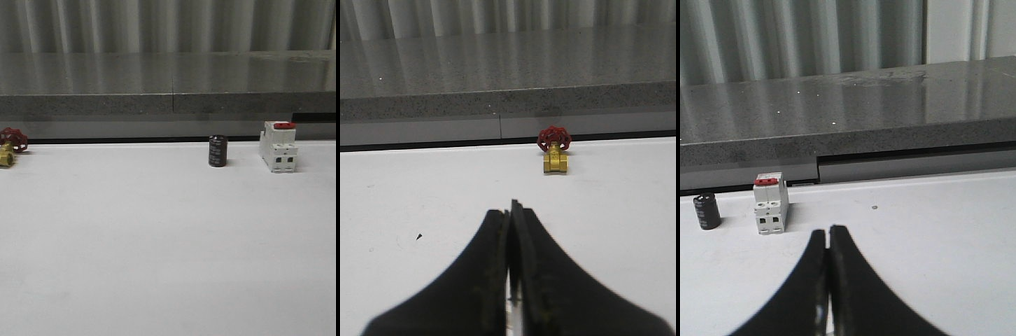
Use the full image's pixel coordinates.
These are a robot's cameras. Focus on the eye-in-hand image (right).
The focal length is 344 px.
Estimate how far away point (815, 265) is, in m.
0.087
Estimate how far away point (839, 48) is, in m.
1.036
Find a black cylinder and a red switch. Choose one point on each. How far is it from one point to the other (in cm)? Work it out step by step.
Black cylinder: pixel (707, 211), depth ≈ 48.8 cm
Red switch: pixel (771, 204), depth ≈ 46.2 cm
Gap across the image ≈ 9.5 cm
Depth gap = 48.8 - 46.2 = 2.6 cm
Distance = √(gap across the image² + depth gap²) = √(9.5² + 2.6²) = 9.8 cm
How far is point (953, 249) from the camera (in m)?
0.411
